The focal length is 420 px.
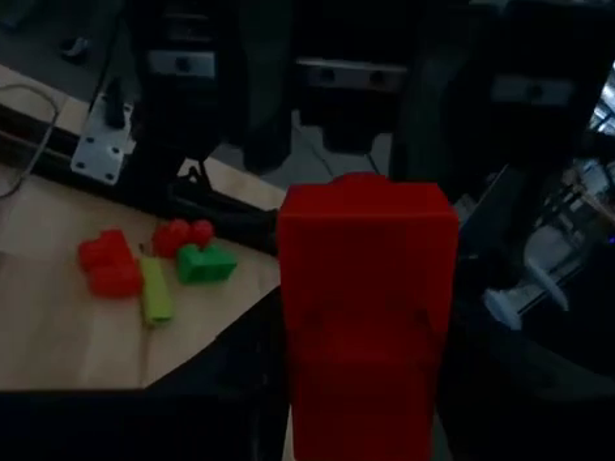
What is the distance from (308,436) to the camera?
91mm

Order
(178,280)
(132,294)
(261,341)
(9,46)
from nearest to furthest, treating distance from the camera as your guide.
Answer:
(261,341), (132,294), (178,280), (9,46)

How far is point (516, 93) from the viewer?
0.529ft

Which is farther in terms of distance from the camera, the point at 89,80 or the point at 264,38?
the point at 89,80

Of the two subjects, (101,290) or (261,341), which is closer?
(261,341)

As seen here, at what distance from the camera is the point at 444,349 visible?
0.08m

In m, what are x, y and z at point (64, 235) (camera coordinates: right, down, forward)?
(-0.243, 0.005, 0.431)

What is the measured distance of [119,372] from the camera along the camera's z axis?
366mm

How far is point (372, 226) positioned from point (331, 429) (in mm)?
47

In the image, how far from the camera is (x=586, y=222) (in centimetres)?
261.9

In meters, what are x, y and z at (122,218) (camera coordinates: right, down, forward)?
(-0.212, -0.013, 0.493)

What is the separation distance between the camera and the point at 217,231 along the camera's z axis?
566 mm

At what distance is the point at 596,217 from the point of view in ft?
8.50

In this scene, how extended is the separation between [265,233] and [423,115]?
1.613ft

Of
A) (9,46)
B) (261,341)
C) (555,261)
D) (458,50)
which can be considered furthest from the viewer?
(555,261)

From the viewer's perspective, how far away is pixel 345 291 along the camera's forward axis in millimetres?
78

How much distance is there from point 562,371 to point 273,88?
0.328ft

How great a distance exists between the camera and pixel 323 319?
0.264 ft

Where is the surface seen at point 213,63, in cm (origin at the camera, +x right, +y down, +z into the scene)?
(-3.8, -6.8, 17.4)

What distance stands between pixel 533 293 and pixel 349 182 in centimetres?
279.4

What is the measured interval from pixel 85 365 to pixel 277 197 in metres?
0.44

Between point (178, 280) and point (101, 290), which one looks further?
point (178, 280)

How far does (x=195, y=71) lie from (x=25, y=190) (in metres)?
0.36
